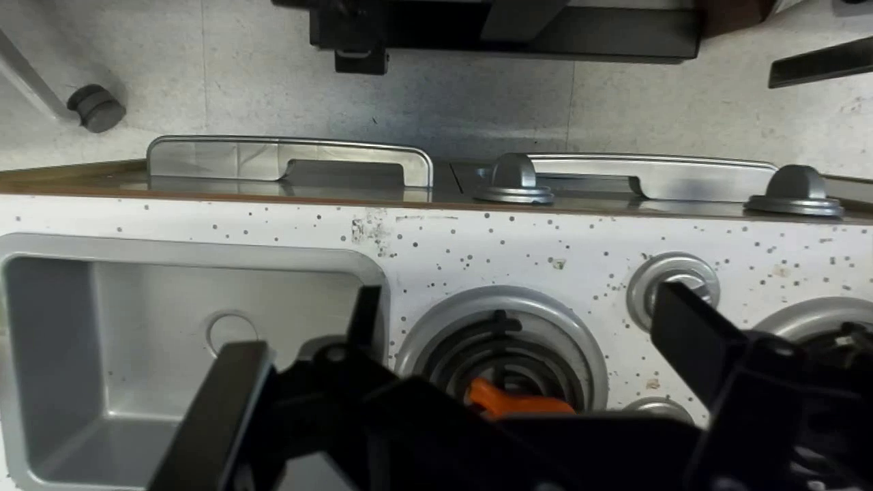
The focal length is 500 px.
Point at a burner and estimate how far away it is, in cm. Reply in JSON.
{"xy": [486, 352], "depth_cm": 28.1}
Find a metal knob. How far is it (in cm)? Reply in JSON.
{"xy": [674, 266], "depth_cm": 28.0}
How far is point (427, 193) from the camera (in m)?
0.34
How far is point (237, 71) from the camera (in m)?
0.82
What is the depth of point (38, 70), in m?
0.83
